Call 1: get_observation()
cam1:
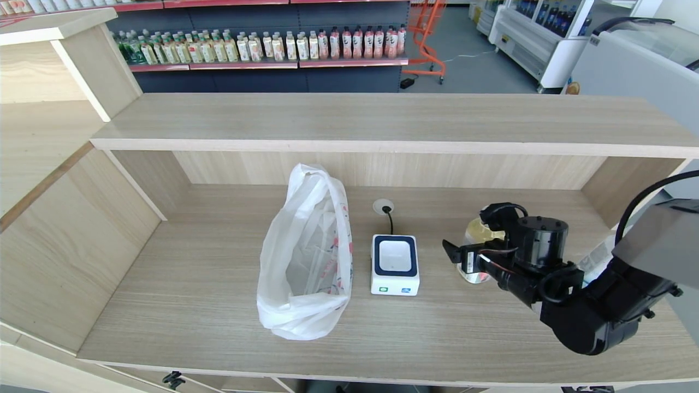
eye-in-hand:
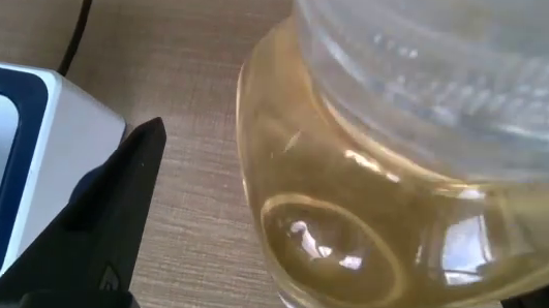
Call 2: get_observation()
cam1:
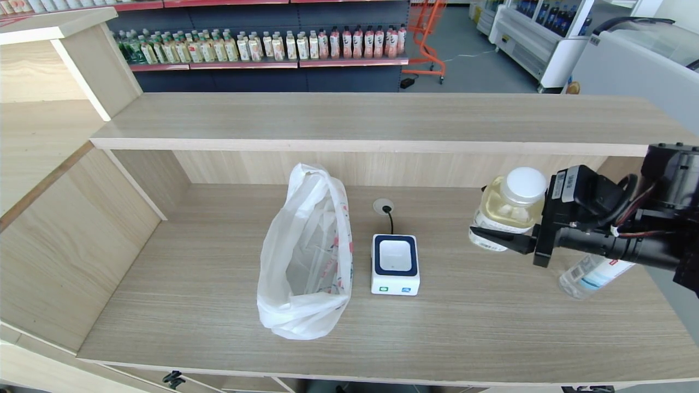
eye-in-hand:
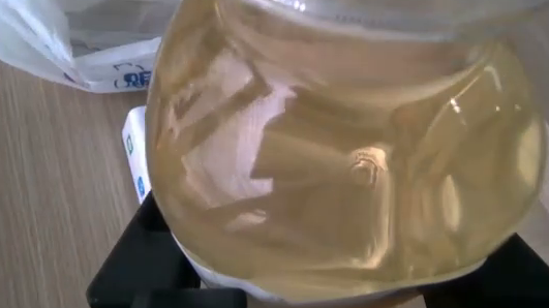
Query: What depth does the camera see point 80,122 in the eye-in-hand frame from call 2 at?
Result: 13.7 inches
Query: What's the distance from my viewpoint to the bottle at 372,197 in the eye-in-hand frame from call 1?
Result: 7.5 inches
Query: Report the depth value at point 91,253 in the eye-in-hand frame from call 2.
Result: 12.0 inches
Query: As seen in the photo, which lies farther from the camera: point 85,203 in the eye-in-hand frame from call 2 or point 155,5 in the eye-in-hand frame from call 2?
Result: Point 155,5 in the eye-in-hand frame from call 2
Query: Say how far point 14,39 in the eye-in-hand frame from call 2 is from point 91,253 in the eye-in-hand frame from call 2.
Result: 8.3 inches
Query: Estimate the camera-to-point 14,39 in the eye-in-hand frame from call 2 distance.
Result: 12.0 inches
